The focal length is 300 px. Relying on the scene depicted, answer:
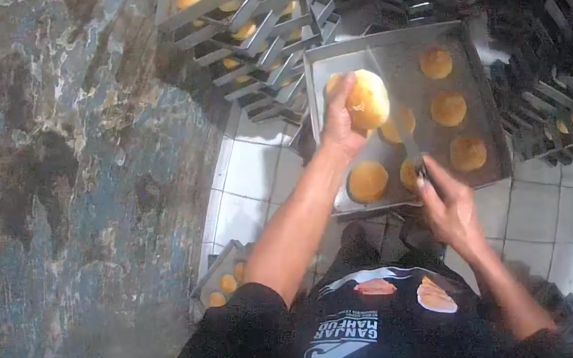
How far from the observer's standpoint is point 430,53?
0.69 meters

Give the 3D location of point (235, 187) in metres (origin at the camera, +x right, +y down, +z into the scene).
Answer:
(-0.287, 0.047, 1.687)

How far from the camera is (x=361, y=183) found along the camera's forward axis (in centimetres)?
71.0

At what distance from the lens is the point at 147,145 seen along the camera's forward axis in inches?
45.19

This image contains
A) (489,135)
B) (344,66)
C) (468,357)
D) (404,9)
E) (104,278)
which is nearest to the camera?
(468,357)

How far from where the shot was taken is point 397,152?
692mm

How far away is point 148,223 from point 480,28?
2048mm

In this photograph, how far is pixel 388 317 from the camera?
0.31 metres

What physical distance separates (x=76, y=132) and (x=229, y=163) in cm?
95.9

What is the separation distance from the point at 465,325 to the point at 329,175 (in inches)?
11.59

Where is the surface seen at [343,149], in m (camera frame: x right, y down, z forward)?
(0.090, -0.047, 0.471)

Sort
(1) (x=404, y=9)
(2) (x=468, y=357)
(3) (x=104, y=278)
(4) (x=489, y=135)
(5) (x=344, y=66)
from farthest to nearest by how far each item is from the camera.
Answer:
1. (1) (x=404, y=9)
2. (3) (x=104, y=278)
3. (5) (x=344, y=66)
4. (4) (x=489, y=135)
5. (2) (x=468, y=357)

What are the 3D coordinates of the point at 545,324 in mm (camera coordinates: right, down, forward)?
(359, 235, 286)

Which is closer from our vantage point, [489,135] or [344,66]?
[489,135]

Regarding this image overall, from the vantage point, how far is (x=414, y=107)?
2.382ft

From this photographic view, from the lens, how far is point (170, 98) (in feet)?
4.03

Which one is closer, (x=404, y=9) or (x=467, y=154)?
(x=467, y=154)

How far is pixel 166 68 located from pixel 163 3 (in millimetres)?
343

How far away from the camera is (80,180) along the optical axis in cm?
85.8

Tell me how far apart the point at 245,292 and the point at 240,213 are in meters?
1.30

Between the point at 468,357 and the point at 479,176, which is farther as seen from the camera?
the point at 479,176

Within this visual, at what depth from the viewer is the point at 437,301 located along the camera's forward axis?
1.085 ft

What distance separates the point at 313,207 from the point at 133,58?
94.1 centimetres
